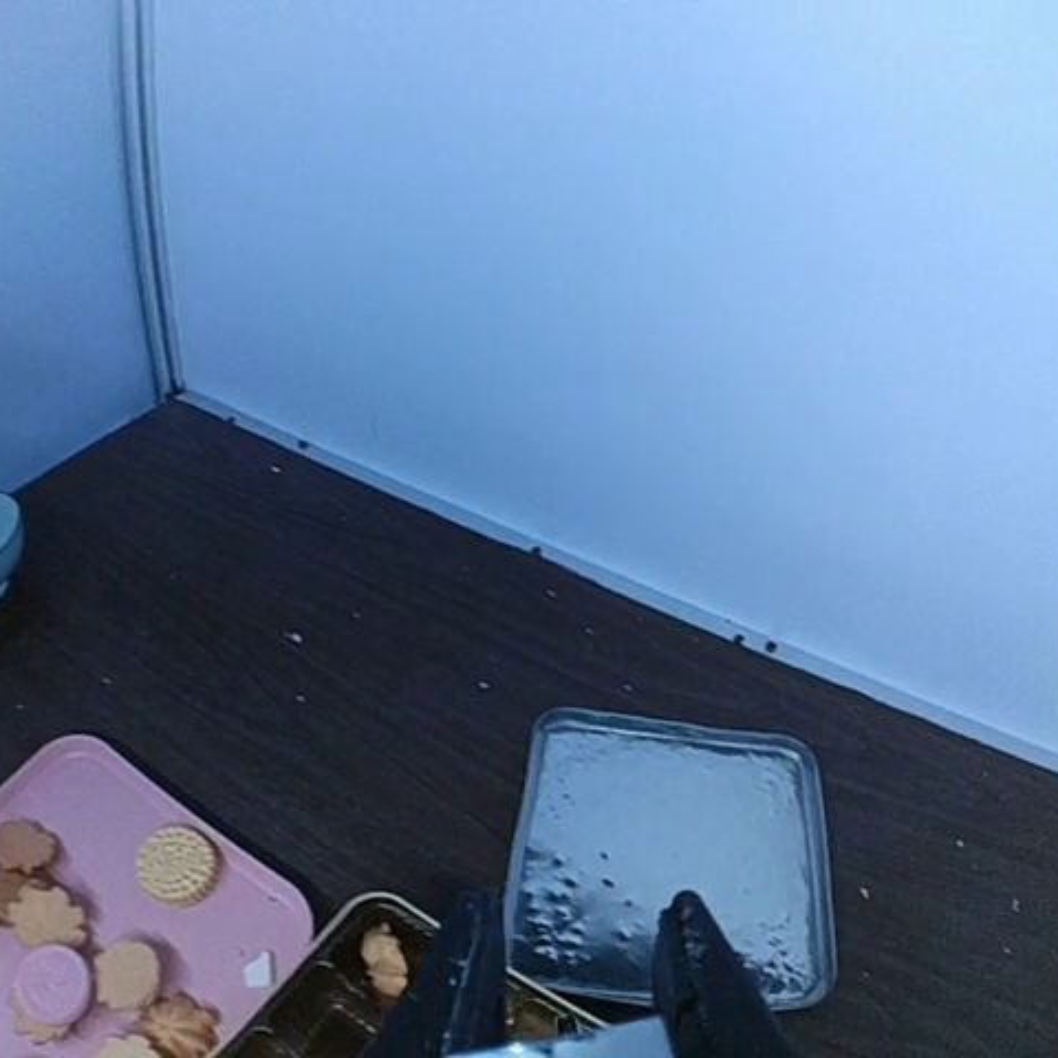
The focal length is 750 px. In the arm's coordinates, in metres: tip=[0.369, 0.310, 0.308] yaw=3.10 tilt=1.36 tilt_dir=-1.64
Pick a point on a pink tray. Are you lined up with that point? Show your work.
Pink tray: at (76, 787)
Spot straight below the gripper: below the picture
Gap right in the picture: about -0.277 m
Gap up in the picture: about 0.162 m
Picture right, in the arm's axes = (cos(yaw), sin(yaw)) = (cos(3.10), sin(3.10)) = (-0.999, 0.042)
Picture up, in the arm's axes = (-sin(yaw), cos(yaw)) = (-0.042, -0.999)
Move = gap right * picture right + gap up * picture up = -0.277 * (-0.999, 0.042) + 0.162 * (-0.042, -0.999) = (0.270, -0.173) m
Target = tip + move = (0.369, 0.310) + (0.270, -0.173) = (0.639, 0.137) m
Distance to move = sqrt(0.270^2 + (-0.173)^2) = 0.321 m
Lined up (within 0.02 m)? 0.321 >= 0.02, so no
